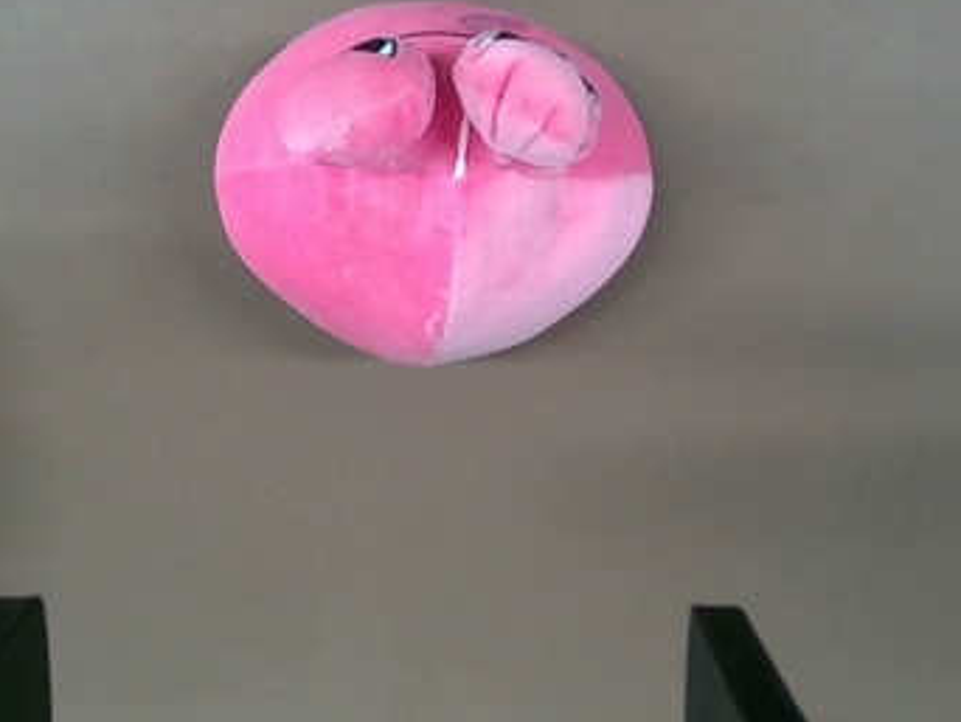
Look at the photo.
To center the toy at (434,164) on the tool axis, the gripper moves 0.7 cm to the right and 5.9 cm up.
Measured along the approach axis, the fingertips are short of the toy at (434,164) by 24.5 cm.
